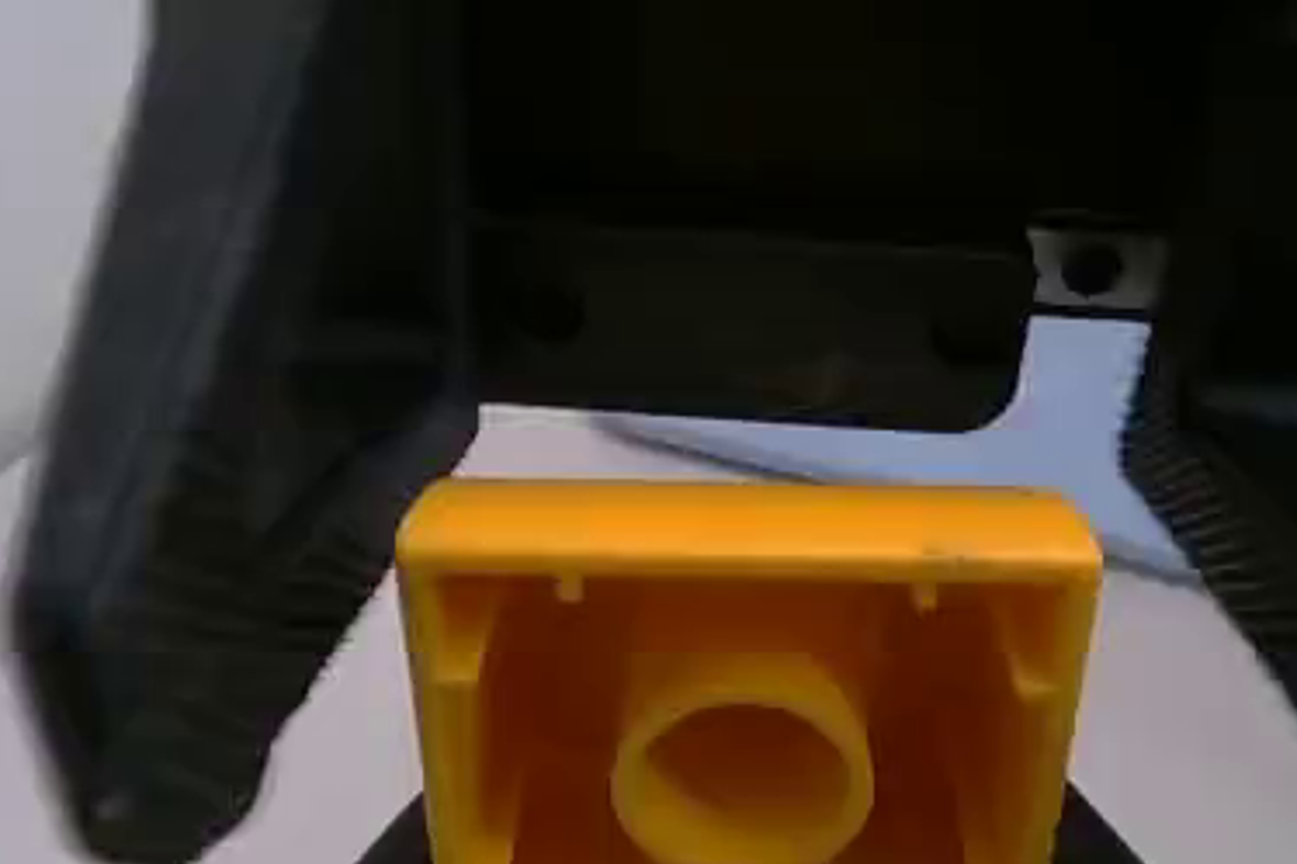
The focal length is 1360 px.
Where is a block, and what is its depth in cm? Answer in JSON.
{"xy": [754, 532], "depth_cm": 6.8}
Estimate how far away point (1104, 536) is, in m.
0.55
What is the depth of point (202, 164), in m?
0.06
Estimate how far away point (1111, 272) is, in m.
0.12
